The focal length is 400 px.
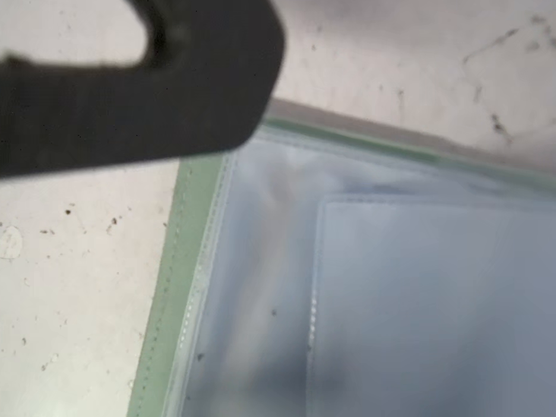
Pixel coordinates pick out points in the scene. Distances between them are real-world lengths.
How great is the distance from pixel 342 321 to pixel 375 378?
0.045 feet

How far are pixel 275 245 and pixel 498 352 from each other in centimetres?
5.1

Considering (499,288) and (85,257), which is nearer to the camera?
(499,288)

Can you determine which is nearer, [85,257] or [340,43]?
[340,43]

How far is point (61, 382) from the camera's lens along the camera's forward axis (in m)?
0.13

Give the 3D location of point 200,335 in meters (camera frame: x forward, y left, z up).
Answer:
(0.111, 0.023, -0.034)

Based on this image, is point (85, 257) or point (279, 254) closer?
point (279, 254)

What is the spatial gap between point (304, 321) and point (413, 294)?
25mm

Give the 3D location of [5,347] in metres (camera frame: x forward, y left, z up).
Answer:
(0.138, 0.108, -0.051)

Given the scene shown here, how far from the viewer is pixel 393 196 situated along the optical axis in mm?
97

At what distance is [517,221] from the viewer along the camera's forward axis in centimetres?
9.0

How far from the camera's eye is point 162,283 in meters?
0.12

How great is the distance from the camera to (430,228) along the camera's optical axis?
0.309 feet

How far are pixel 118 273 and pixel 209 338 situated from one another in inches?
1.49

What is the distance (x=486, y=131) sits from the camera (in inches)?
3.71

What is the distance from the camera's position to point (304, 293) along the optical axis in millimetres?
102

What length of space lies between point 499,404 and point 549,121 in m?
0.05

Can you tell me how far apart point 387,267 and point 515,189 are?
0.091 ft

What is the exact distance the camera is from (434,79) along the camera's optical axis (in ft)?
0.32

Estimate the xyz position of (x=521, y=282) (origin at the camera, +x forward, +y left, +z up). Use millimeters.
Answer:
(89, -47, -14)

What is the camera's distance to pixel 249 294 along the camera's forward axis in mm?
106
